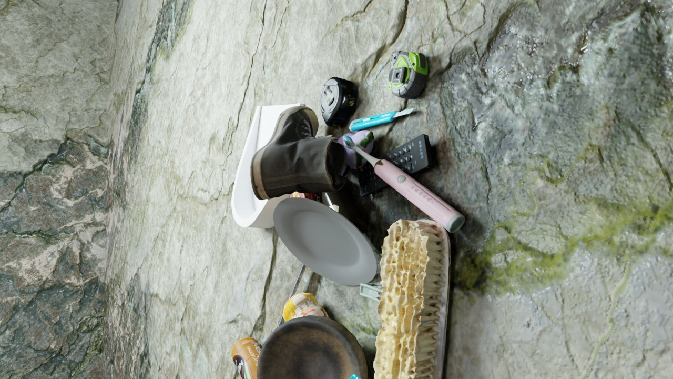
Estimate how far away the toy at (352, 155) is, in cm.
74.9
